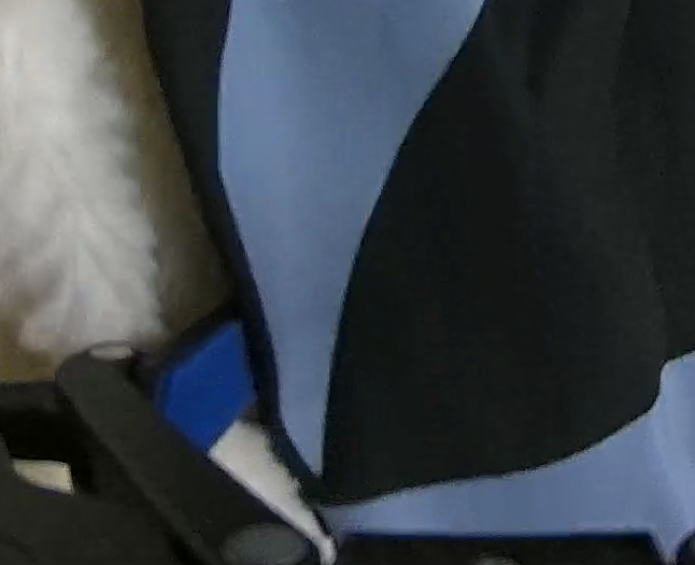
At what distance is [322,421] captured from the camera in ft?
0.53

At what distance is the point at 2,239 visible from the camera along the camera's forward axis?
0.12 meters

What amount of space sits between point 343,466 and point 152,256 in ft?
0.19

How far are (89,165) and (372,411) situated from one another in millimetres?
74

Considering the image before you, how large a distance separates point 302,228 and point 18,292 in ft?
0.18

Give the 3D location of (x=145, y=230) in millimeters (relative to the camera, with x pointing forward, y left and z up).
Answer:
(142, 37, 8)

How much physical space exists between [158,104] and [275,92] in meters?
0.02

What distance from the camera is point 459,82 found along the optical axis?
16.1 cm

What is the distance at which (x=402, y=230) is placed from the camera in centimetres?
16.2

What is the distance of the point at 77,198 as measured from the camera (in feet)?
0.43

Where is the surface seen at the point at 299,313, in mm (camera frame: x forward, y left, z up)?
(153, 9, -6)

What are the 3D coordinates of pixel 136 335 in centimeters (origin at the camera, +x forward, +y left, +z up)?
(14.3, 3.9, -1.0)

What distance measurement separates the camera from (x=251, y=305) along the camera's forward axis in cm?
14.6

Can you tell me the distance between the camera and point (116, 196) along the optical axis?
0.448ft

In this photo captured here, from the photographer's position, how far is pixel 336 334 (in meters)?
0.16

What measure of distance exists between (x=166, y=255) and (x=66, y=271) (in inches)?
0.82

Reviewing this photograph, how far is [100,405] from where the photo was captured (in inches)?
3.58
